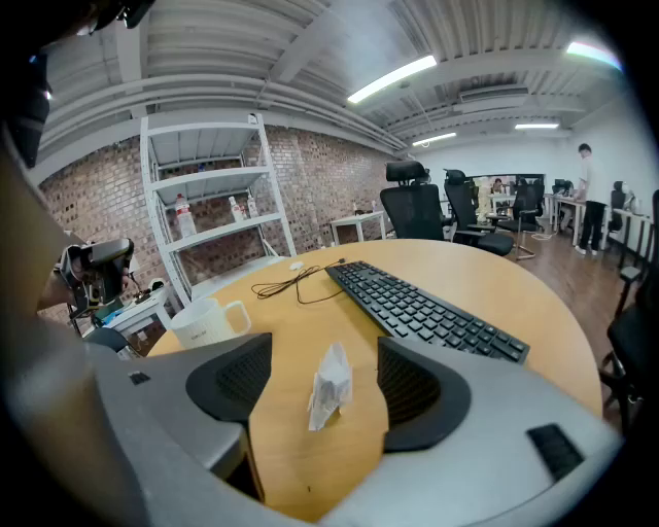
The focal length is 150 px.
Question: How far apart are the black keyboard near x=427, y=304 and the white cup near x=206, y=321 in real space, point to point? A rough figure will do.
Answer: Approx. 0.3 metres

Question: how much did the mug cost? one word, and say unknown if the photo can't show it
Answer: unknown

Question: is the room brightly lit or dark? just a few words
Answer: brightly lit

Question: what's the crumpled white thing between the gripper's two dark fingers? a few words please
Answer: looks like a crumpled tissue

Question: How far from the camera would you say the black keyboard near x=427, y=304 is? A rough figure will do.
Answer: Approx. 0.2 metres

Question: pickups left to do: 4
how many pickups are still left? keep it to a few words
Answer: 4 pickups

